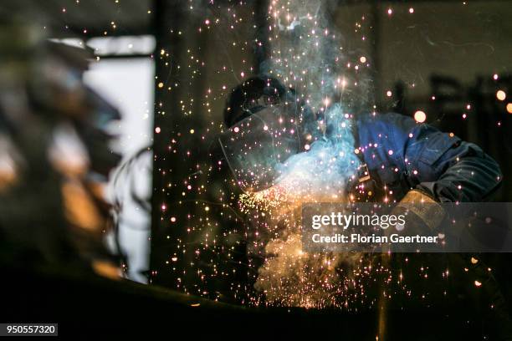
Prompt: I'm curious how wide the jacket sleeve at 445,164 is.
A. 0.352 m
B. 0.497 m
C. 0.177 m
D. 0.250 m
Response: C

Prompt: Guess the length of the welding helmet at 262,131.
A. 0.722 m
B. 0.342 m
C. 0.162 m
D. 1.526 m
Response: B

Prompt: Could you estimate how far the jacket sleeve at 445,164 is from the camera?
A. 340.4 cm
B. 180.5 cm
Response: B

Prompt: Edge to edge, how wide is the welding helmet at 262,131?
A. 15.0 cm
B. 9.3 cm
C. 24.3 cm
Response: C

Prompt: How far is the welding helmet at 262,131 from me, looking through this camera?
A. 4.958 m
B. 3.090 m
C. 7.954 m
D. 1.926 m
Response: D

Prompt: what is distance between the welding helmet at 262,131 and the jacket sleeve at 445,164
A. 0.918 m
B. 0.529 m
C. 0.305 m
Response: B

